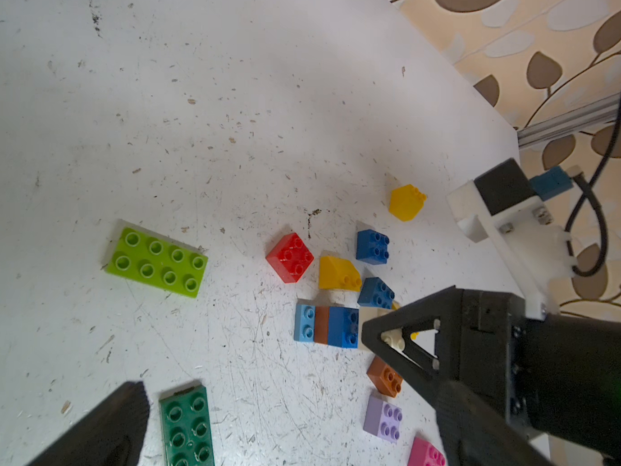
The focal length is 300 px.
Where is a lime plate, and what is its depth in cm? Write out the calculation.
Position in the image: (157, 262)
Endpoints: (114, 246), (202, 276)
Size in the image = √((202 − 114)² + (276 − 246)²) = 93 px
True size ≈ 6.3 cm
Distance = focal length × true size / size in the image = 300 × 6.3 / 93 = 20.3 cm
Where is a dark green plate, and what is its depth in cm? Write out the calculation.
Position in the image: (187, 440)
Endpoints: (164, 444), (211, 438)
Size in the image = √((211 − 164)² + (444 − 438)²) = 47 px
True size ≈ 3.2 cm
Distance = focal length × true size / size in the image = 300 × 3.2 / 47 = 20.4 cm
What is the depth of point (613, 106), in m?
0.631
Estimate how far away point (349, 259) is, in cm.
34.1
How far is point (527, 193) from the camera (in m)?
0.186
